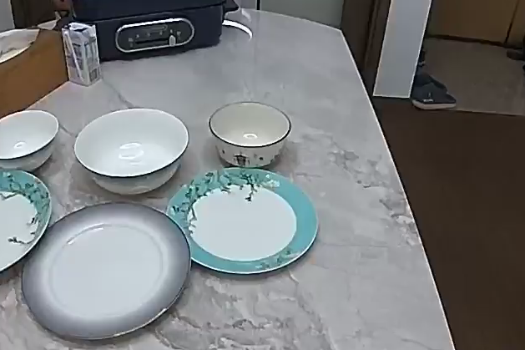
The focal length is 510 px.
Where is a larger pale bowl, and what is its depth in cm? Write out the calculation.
Pixel: (129, 150)
Edge pixels: (74, 151), (184, 151)
Span in the image = 184 − 74 = 110 px
Real span ≈ 16.2 cm
Distance from the camera = focal length × real span / span in the image = 510 × 16.2 / 110 = 75.1 cm
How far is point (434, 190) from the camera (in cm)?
203.3
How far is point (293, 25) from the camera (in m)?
1.170
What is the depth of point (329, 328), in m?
0.548
